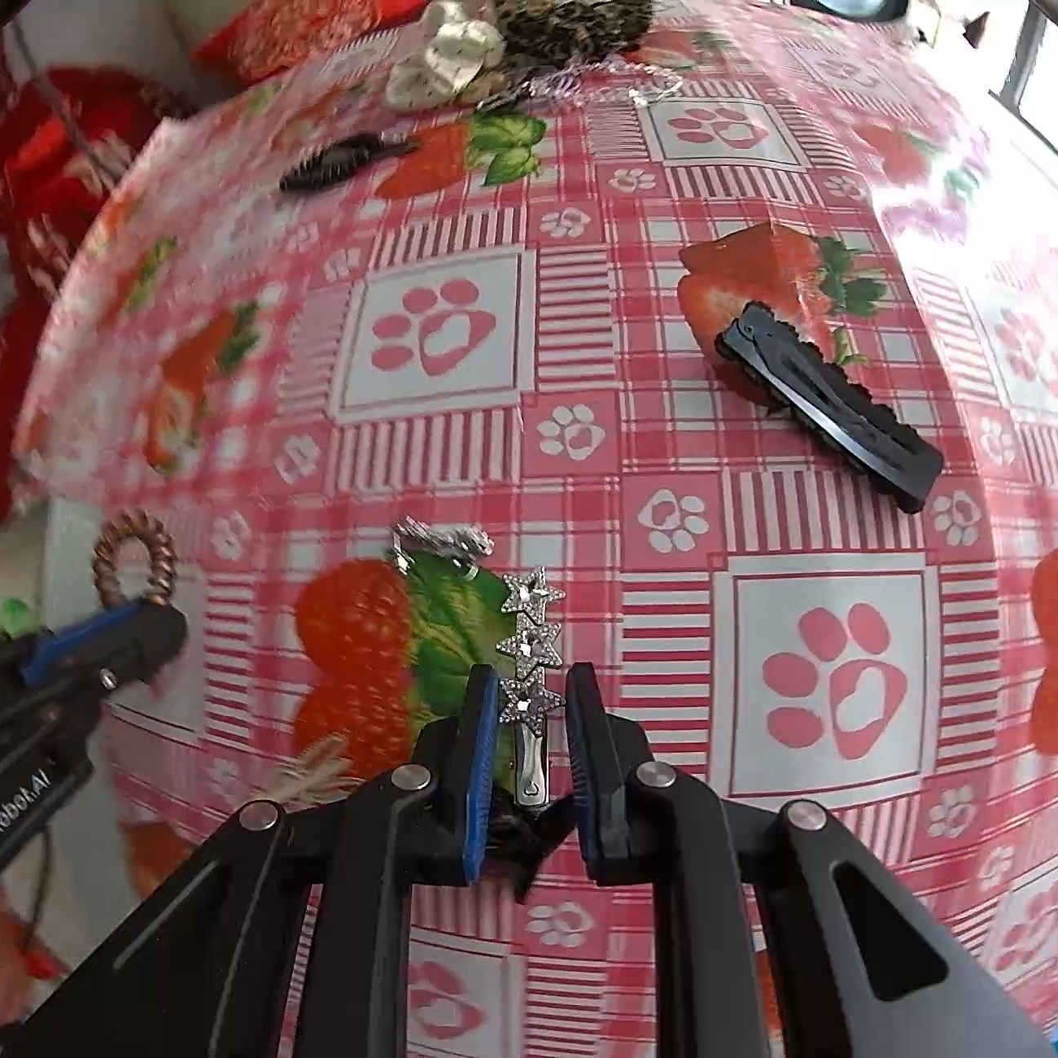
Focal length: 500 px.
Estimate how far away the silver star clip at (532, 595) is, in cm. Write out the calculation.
Physical span ≈ 1.6 cm
Edge pixels: (509, 595), (564, 596)
Span in the image = √((564 − 509)² + (596 − 595)²) = 55 px
Distance from the camera = focal length × physical span ÷ span in the image = 500 × 1.6 ÷ 55 = 14.5 cm
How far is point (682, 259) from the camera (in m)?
0.151
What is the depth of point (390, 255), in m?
0.178
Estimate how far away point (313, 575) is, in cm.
15.7
